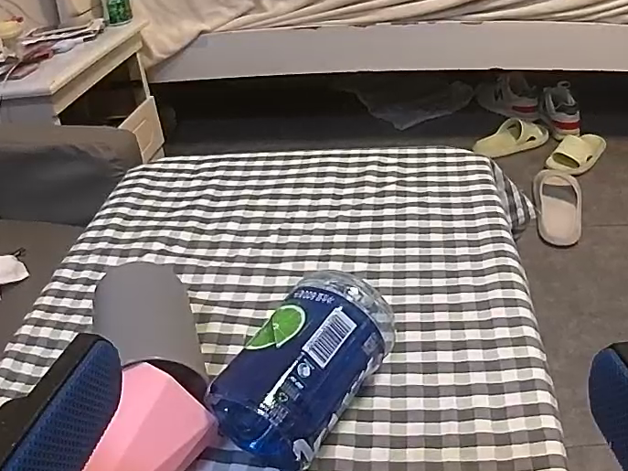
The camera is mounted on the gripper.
I'd like to know the width of the blue bottle. (Unit: m) Tell me briefly.
Around 0.063 m, I'd say.

Of the blue bottle and the nightstand, which sits deeper in the scene? Tell me briefly.
That would be the nightstand.

Quick check: how far is the blue bottle at pixel (284, 391) from the nightstand at pixel (117, 94)? (Unit: m) Tell me briefly.
My estimate is 1.378 m.

